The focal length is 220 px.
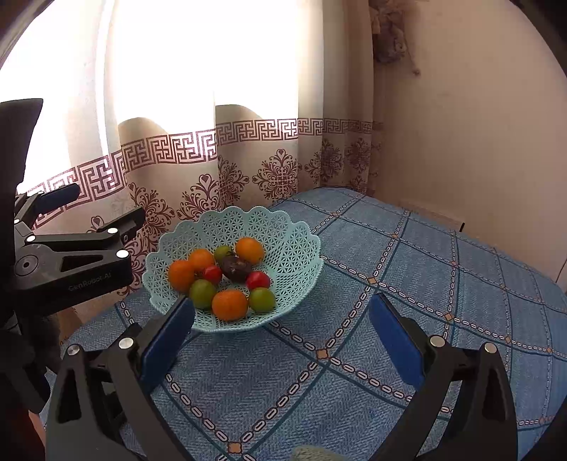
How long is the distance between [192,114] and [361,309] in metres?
0.355

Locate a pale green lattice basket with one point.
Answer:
(291,245)

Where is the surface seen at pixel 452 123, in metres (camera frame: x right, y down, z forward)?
(0.876, -0.567, 0.750)

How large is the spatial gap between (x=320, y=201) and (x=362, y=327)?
0.308 m

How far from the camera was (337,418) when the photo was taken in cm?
13.8

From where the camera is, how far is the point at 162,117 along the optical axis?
0.274 metres

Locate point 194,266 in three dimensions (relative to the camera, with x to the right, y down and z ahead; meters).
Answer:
(-0.110, 0.041, 0.262)

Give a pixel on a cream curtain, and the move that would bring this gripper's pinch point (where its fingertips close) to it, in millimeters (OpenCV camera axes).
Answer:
(198, 156), offset (-126, -154, 172)

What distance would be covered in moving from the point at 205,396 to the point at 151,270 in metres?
0.159

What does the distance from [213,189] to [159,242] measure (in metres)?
0.126

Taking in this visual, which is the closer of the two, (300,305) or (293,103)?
(300,305)

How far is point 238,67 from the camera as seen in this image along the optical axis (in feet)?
1.175

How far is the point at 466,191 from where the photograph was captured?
0.847 meters

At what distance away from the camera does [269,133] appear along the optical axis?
1.478ft

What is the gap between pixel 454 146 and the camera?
0.797 m

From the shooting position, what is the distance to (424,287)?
264mm

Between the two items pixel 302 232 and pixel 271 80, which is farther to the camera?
pixel 271 80

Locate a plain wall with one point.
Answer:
(461,124)

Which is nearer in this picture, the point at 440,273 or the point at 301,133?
the point at 440,273

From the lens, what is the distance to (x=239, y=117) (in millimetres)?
431

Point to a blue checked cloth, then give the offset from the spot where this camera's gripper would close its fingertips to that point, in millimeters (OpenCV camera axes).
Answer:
[408, 284], offset (180, 35, 140)
